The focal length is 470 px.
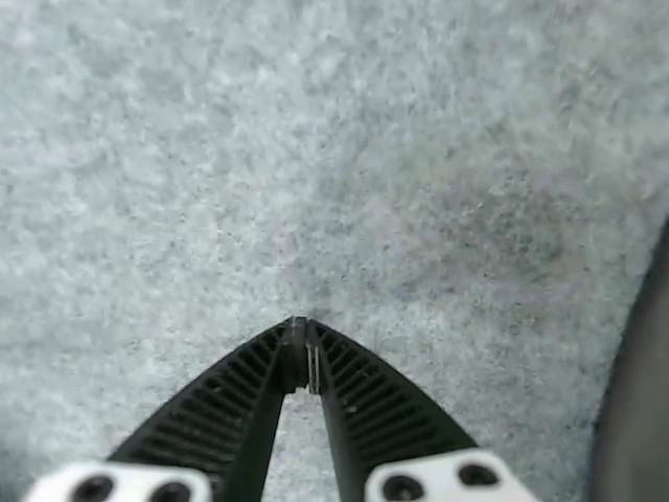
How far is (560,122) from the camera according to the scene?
112 mm

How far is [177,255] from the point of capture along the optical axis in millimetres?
127

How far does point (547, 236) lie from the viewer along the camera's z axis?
0.403ft

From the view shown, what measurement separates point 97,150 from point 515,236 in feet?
0.35

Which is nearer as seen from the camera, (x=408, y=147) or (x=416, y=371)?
(x=408, y=147)

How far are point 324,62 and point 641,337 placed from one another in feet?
0.38

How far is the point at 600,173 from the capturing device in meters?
0.12

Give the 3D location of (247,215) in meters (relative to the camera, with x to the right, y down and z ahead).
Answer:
(-0.020, -0.008, 0.122)

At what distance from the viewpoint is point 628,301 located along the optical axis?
13.0 cm

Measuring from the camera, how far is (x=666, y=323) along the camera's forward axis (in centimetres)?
13.3

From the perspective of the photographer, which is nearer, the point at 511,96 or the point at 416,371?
the point at 511,96

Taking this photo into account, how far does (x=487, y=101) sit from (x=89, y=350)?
0.13 meters

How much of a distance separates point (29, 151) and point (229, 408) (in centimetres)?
8.0

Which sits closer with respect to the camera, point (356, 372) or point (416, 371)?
point (356, 372)

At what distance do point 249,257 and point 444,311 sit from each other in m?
0.06

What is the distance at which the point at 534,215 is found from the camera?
0.396ft

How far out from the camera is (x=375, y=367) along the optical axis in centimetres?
10.5

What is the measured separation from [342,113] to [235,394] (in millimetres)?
67

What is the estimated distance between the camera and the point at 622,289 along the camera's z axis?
0.422 feet

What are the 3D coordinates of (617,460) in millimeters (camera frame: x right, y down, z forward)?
(89, 65, 144)

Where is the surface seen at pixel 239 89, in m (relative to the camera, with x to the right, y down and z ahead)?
(-0.019, -0.036, 0.110)
